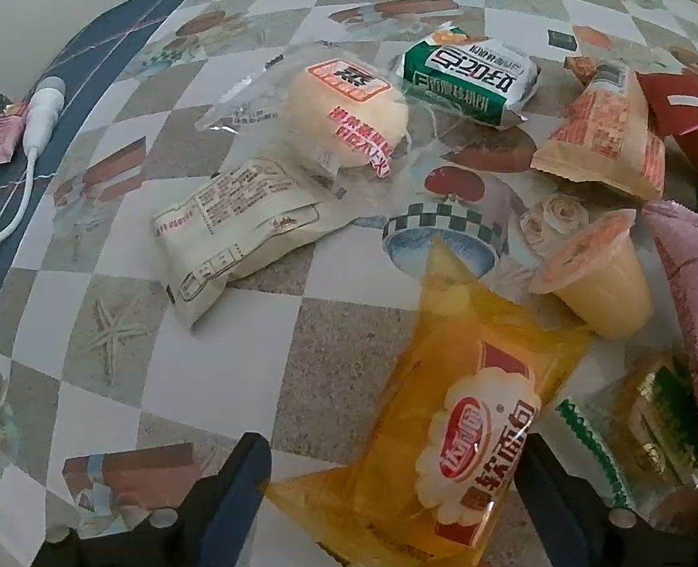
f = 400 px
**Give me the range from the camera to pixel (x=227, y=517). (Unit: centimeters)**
7.5

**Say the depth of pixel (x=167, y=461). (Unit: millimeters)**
142

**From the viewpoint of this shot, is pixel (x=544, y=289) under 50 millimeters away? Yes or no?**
No.

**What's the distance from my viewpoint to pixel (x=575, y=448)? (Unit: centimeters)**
11.5

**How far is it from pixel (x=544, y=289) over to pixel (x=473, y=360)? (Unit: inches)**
2.0

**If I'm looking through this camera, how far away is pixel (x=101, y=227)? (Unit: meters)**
0.205

